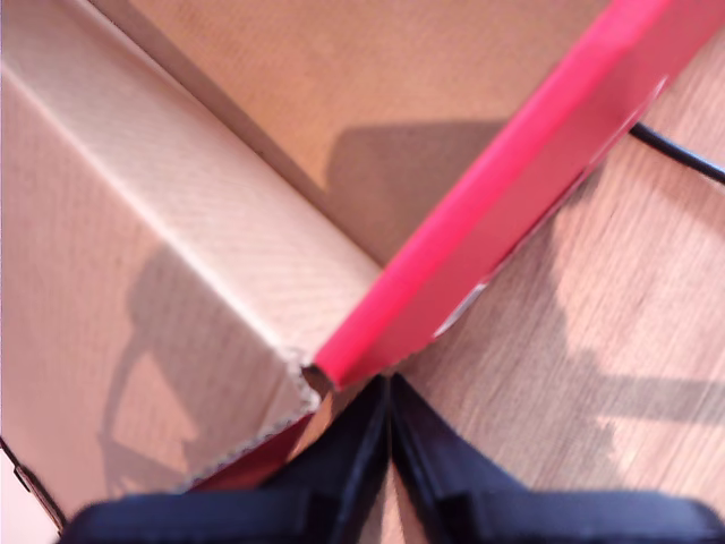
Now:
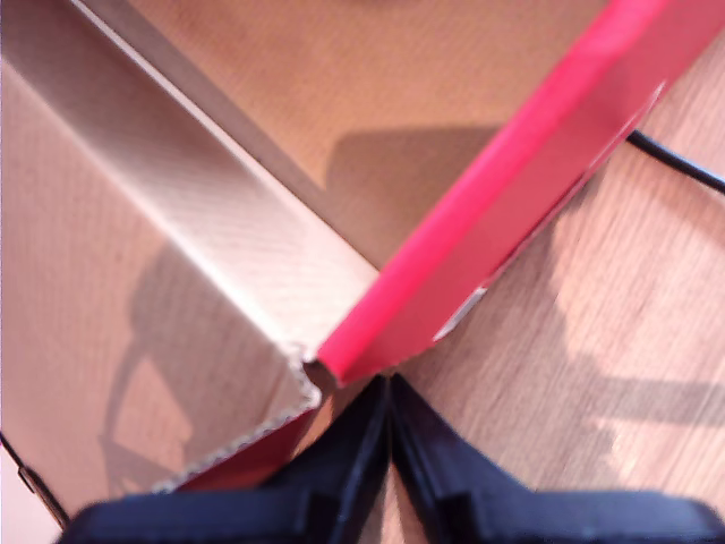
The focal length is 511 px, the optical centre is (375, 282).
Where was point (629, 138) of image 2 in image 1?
[630, 131]
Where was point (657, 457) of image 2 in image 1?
[656, 449]
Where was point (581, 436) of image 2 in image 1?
[581, 429]
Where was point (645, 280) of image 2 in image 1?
[645, 272]
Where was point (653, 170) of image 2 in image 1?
[654, 162]
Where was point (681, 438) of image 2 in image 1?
[680, 430]
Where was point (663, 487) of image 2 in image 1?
[662, 480]
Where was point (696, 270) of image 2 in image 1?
[696, 262]
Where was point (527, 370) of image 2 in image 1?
[526, 362]
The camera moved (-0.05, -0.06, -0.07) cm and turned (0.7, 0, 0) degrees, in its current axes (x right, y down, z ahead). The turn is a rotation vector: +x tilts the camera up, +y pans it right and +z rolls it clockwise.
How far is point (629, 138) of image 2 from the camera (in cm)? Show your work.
In image 1: (630, 131)
Lens distortion: small
Corrected for the turn = (630, 131) rotated by (-0.7, 0, 0) degrees = (629, 138)
Parallax in x = 629 - 629 = 0 px, too small to triangulate
Depth ≈ 17.2 cm
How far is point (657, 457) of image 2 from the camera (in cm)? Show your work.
In image 1: (656, 449)
Lens distortion: small
Corrected for the turn = (656, 449) rotated by (-0.7, 0, 0) degrees = (657, 456)
Parallax in y = 456 - 457 = -1 px, too small to triangulate
Depth ≈ 16.5 cm
